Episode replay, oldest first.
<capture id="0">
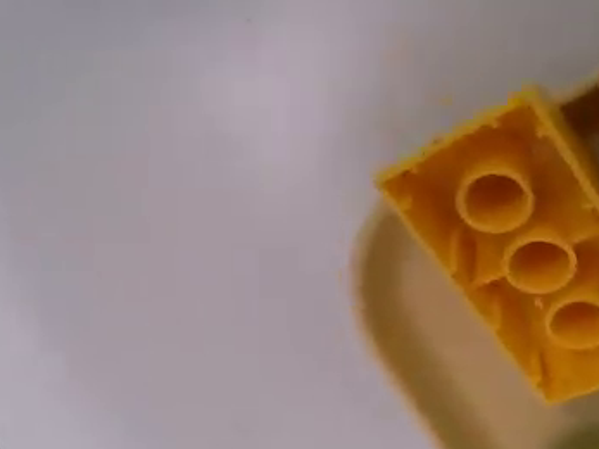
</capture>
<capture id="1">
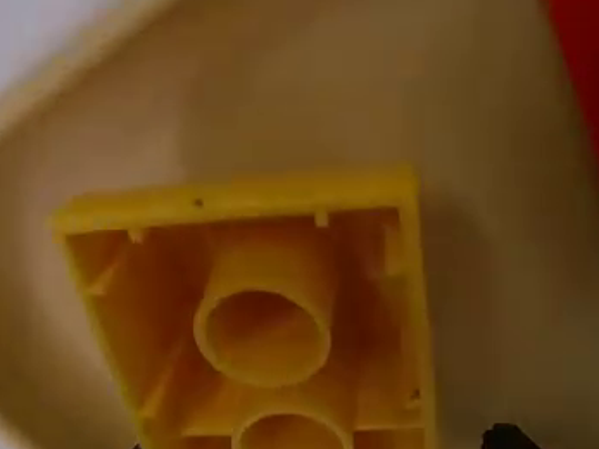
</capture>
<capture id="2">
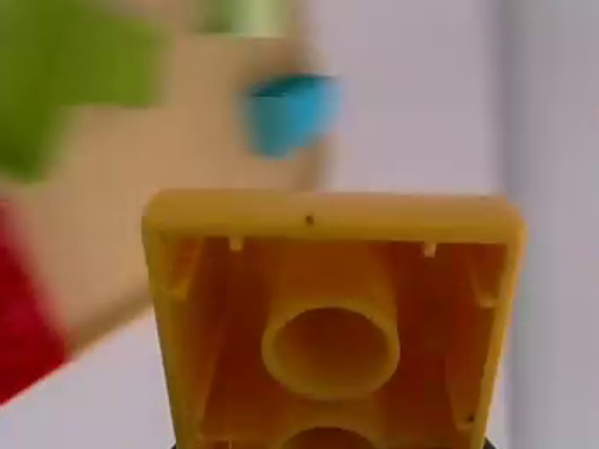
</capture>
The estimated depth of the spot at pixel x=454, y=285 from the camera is 7.2cm.
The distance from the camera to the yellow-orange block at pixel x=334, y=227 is 6.1cm.
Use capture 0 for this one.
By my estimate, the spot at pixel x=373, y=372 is 17.9cm from the camera.
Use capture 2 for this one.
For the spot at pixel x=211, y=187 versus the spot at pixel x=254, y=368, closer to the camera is the spot at pixel x=254, y=368.
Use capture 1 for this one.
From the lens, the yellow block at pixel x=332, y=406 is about 6.8cm away.
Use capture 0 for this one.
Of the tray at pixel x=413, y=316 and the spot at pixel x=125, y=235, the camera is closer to the tray at pixel x=413, y=316.
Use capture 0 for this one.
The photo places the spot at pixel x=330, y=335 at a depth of 17.9cm.
